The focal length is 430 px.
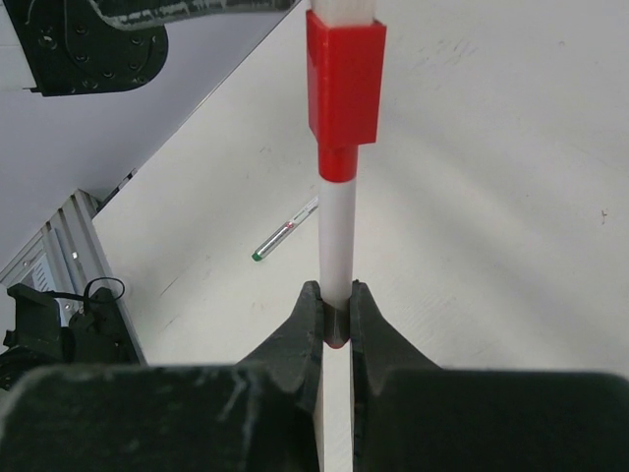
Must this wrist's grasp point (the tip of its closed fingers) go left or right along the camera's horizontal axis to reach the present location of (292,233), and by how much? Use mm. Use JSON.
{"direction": "left", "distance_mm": 31}

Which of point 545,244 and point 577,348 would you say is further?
point 545,244

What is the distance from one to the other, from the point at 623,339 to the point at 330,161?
291 millimetres

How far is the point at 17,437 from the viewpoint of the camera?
33mm

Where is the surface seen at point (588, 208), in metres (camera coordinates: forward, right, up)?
(0.316, 0.214, 0.021)

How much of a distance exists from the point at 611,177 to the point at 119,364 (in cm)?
51.2

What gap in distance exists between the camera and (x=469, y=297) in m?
0.336

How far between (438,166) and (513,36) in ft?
0.507

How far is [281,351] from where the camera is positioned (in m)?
0.086

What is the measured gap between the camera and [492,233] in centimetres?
34.5

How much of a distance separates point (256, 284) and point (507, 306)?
24.5cm

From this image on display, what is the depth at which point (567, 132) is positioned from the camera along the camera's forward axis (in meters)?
0.345

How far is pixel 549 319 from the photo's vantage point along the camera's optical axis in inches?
11.88

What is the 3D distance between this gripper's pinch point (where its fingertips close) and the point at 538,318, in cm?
22.7

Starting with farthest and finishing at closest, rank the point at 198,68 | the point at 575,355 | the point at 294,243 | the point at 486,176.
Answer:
the point at 198,68 > the point at 294,243 > the point at 486,176 > the point at 575,355

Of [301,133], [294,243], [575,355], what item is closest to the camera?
[575,355]

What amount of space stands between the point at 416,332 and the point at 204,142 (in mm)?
383

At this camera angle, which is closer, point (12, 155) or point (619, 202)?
point (619, 202)

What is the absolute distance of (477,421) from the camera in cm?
3.1

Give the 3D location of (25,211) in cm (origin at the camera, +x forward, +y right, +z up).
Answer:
(65.8, -42.9, 3.6)

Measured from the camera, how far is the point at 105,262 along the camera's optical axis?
1.913 feet

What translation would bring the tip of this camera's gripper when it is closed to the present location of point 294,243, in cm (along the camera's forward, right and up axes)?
(29.3, -2.9, 1.2)

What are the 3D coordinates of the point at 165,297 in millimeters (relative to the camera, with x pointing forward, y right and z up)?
(501, -171, -71)

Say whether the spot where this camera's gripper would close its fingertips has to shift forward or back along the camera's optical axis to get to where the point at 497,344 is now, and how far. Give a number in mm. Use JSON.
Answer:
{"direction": "forward", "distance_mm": 164}

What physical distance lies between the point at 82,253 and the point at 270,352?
0.612m

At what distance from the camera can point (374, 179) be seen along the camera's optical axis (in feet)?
1.388

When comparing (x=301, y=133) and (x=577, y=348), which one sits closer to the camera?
(x=577, y=348)
